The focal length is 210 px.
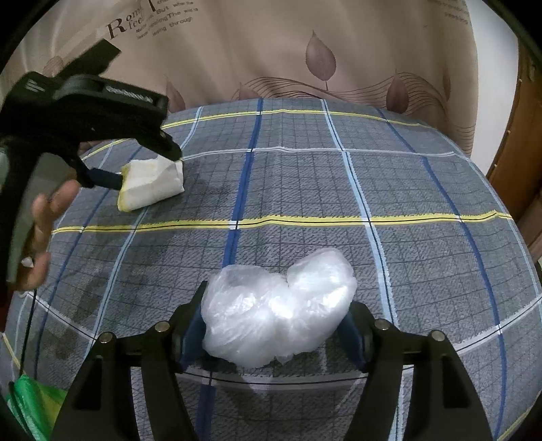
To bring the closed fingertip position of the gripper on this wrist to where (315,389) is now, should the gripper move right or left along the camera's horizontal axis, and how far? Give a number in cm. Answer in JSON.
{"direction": "right", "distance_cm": 2.3}

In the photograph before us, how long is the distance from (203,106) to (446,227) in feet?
1.297

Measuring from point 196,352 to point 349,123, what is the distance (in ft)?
1.031

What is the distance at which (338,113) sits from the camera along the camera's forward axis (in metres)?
0.276

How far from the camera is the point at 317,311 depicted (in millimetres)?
79

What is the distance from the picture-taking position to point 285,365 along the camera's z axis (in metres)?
0.095

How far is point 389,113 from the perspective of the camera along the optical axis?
11.37 inches

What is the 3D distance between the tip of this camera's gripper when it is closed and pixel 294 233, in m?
0.043

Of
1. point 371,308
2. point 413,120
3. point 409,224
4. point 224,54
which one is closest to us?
point 371,308

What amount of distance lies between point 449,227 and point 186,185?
0.840 ft

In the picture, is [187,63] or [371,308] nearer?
[371,308]

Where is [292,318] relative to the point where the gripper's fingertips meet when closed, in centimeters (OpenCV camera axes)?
(0.8, -0.1, -5.1)

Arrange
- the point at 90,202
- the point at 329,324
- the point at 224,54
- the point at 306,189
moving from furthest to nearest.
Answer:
the point at 224,54 > the point at 90,202 > the point at 306,189 > the point at 329,324

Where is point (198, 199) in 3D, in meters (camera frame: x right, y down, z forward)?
(-0.066, -0.029, 0.183)

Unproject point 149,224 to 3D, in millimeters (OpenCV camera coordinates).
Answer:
(-112, -6, 171)

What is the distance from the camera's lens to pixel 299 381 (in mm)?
88

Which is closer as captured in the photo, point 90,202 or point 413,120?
point 90,202

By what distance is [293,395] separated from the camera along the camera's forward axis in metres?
0.084

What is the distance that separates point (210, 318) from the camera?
8.0 cm

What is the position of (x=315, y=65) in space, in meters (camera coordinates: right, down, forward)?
(0.076, -0.277, 0.263)

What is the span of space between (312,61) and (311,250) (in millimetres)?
321

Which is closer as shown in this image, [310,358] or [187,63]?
[310,358]

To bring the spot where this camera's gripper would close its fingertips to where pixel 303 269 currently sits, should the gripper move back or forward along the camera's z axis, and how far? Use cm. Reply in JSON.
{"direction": "back", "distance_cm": 3.7}

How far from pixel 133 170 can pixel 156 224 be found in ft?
0.232

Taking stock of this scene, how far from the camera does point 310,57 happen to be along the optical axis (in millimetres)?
252

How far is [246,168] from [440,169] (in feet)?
0.759

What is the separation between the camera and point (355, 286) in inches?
3.41
